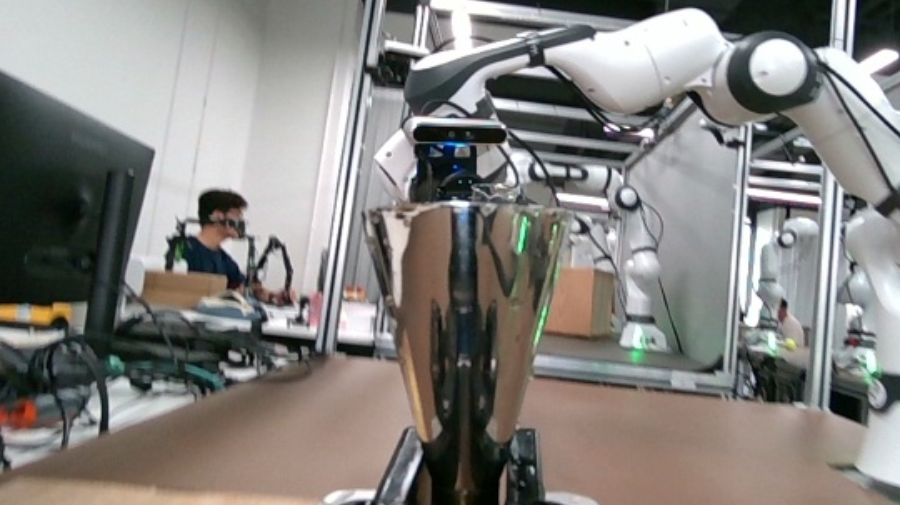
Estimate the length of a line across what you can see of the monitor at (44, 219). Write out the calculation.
Physical size ≈ 31.0 cm
Opposite edges: (32, 301), (62, 104)
Apparent size = √((62 - 32)² + (301 - 104)²) = 199 px
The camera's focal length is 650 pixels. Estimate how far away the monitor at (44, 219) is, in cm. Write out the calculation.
Depth = focal length × physical size / apparent size = 650 × 31.0 / 199 = 101.3 cm
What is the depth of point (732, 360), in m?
2.241
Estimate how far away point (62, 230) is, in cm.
103.8
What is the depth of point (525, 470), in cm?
13.8
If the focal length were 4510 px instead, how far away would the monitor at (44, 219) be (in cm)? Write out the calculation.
Depth = focal length × physical size / apparent size = 4510 × 31.0 / 199 = 702.6 cm
